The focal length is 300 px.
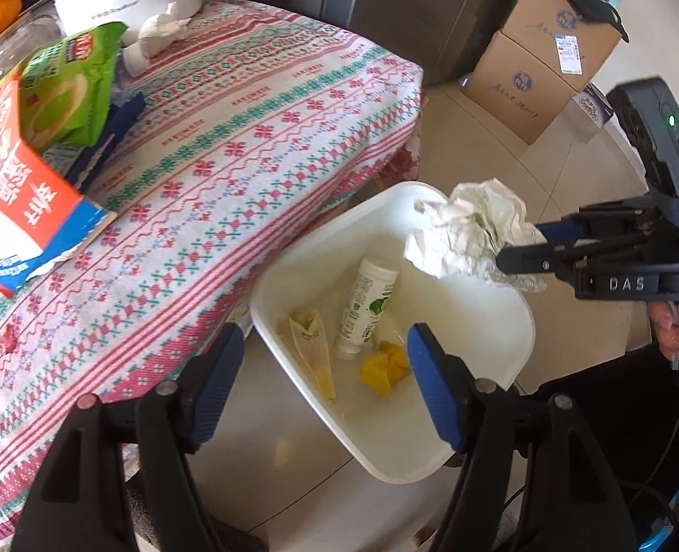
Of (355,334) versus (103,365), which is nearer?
(103,365)

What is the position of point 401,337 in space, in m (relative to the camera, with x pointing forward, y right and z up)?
(0.439, 0.094, -0.094)

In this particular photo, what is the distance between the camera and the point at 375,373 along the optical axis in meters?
0.394

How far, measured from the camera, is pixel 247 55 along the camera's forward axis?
0.797 ft

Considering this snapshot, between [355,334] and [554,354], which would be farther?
[554,354]

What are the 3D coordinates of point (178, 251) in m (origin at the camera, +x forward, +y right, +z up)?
(0.164, -0.100, 0.014)

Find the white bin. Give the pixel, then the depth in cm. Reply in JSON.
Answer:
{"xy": [504, 297], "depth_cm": 27.7}

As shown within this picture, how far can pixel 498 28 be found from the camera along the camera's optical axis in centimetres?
65.1

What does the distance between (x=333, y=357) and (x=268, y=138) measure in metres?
0.312

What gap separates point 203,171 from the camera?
0.613ft

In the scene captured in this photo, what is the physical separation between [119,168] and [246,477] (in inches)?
17.63

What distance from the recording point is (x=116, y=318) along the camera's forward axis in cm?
14.1

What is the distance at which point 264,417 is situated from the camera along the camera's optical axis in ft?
1.340

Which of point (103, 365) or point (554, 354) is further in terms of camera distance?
point (554, 354)

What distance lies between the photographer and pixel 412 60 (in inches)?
22.19

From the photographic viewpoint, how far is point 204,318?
0.517 feet

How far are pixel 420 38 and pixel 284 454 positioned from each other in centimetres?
87.3

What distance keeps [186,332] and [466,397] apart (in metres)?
0.146
